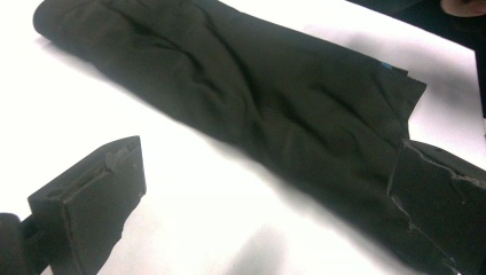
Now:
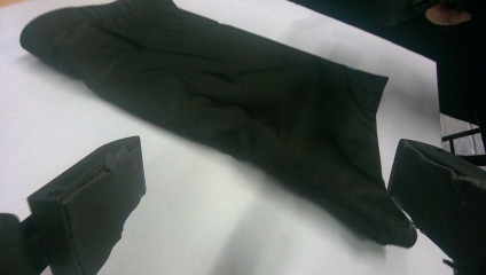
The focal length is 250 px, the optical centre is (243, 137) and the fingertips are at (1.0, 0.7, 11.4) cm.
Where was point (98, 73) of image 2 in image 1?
[107, 53]
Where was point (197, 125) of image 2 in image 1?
[203, 114]
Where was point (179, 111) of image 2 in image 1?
[185, 98]
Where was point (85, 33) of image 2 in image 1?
[94, 12]
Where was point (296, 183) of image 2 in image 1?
[309, 184]
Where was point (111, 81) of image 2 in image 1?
[120, 63]
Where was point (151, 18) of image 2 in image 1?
[165, 3]
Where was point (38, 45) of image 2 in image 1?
[49, 24]
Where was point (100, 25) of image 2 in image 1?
[110, 5]
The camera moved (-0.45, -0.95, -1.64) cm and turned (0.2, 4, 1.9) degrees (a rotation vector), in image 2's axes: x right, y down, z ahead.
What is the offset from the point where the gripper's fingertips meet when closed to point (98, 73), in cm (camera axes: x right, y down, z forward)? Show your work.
Match in image 1: (107, 53)
Lens distortion: small
Without the rotation = (107, 53) rotated by (-0.2, -4, -1.9) degrees = (81, 55)
Shift in y = 55 - 73 = -18 px
Pixels from centre = 55 - 137 = -82 px
Depth = (focal length * move down - pixels from centre * move ahead) / shift = (250 * (-0.95) - (-82) * (-1.64)) / (-18) = (-237.5 - 134.48) / (-18) = -371.98 / (-18) = 20.7 cm
Right of the camera = (x - centre x) * depth / focal length = (98 - 243) * 20.7 / 250 = -12.0 cm
Down from the camera = (y - centre y) * depth / focal length = (73 - 137) * 20.7 / 250 = -5.3 cm
Offset = (right, down, depth) - fingertips = (-12.0, -5.3, 20.7) - (1.0, 0.7, 11.4) = (-13.0, -6.0, 9.3) cm
Would the fingertips close on that exact spot? no
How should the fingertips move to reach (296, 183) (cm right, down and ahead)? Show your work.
Match in image 1: (309, 184)
Lens distortion: small
Without the rotation = (309, 184) rotated by (-0.2, -4, -1.9) degrees = (292, 182)
Shift in x = 292 - 296 = -4 px, too small to triangulate
Estimated depth: about 18.8 cm
Right of the camera = (x - centre x) * depth / focal length = (296 - 243) * 18.8 / 250 = 4.0 cm
Down from the camera = (y - centre y) * depth / focal length = (183 - 137) * 18.8 / 250 = 3.5 cm
Offset = (right, down, depth) - fingertips = (4.0, 3.5, 18.8) - (1.0, 0.7, 11.4) = (3.0, 2.8, 7.4) cm
Would the fingertips close on that exact spot? no
